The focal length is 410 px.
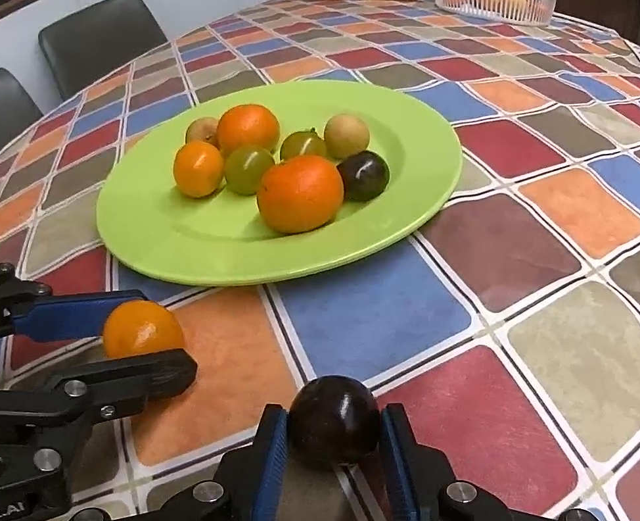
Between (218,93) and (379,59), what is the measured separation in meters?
0.176

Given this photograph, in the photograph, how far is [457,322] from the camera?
0.158 metres

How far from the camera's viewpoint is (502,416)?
4.98 inches

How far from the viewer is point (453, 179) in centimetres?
19.2

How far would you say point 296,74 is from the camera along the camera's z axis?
386 millimetres

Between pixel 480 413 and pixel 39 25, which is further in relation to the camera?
pixel 39 25

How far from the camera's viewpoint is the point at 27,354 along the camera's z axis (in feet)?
0.553

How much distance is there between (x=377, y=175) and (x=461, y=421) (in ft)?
0.403

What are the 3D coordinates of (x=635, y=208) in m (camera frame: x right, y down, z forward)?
(0.201, -0.040, 0.202)

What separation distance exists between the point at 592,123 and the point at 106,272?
1.278ft

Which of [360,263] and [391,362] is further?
[360,263]

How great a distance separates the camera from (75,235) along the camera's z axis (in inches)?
9.22

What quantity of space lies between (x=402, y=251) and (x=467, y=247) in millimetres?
32

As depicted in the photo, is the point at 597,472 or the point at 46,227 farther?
the point at 46,227

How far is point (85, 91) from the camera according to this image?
1.714ft

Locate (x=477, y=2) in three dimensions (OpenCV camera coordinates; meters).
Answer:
(0.281, -0.488, 0.601)

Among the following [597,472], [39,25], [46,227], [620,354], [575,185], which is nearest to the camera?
[597,472]

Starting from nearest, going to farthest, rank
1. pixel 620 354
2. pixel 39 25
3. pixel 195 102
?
pixel 620 354 → pixel 195 102 → pixel 39 25

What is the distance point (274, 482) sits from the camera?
8.9 centimetres

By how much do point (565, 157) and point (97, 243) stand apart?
0.317 m

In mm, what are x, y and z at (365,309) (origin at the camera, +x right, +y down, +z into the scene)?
(19, 20, 167)

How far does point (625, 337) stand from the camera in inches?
5.55

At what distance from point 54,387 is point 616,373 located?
0.665 feet
